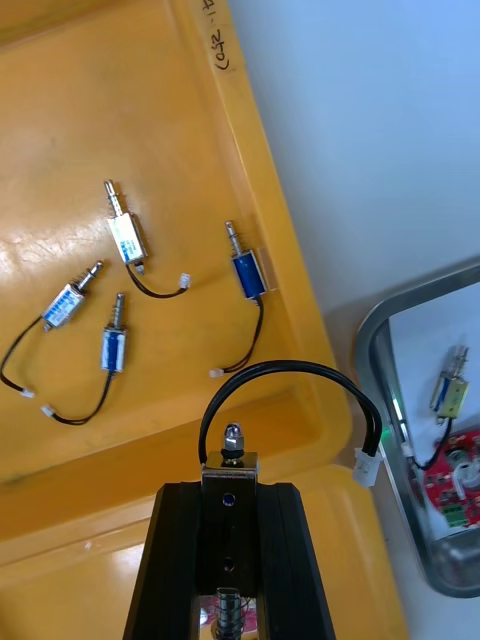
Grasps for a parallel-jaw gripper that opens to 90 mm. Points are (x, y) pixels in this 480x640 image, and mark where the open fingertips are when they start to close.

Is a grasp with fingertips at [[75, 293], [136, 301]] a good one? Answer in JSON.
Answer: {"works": false, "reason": "blocked"}

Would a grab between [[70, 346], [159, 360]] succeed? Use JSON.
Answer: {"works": true}

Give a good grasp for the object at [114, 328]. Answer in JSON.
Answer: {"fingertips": [[89, 347], [141, 354]]}

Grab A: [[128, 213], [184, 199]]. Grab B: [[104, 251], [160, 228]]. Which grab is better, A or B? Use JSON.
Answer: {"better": "B", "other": "finger_hits_object"}

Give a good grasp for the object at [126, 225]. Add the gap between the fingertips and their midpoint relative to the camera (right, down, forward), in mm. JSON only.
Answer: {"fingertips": [[103, 245], [158, 230]], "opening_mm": 37, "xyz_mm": [-65, -47, 256]}

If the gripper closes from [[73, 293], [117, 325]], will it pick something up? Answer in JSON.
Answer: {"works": false, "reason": "finger_hits_object"}

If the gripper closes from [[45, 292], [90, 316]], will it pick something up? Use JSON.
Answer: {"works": true}

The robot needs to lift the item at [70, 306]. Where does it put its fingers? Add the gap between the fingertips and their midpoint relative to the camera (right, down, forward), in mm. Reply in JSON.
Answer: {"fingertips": [[53, 277], [97, 312]], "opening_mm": 36, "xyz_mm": [-104, -10, 263]}

